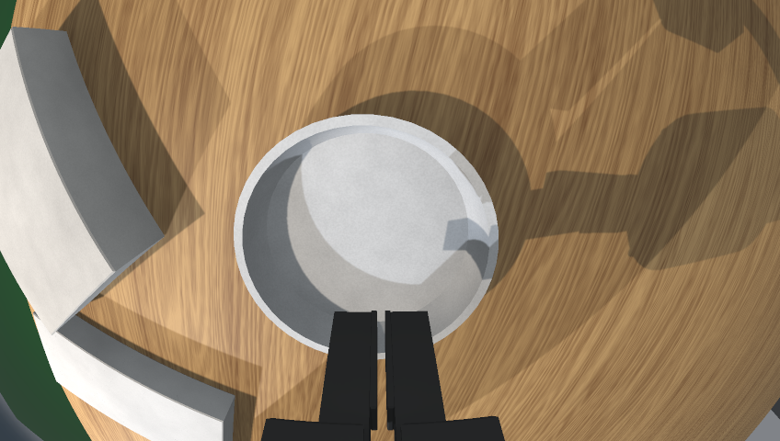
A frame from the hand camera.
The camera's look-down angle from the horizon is 71 deg.
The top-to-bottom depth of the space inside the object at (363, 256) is 18 millimetres.
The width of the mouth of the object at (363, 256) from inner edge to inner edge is 92 millimetres.
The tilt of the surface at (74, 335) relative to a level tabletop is 89 deg.
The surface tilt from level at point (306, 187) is 0 deg.
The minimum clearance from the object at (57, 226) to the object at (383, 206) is 52 millimetres.
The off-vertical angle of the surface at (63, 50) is 0 deg.
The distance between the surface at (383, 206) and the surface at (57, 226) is 147 millimetres.
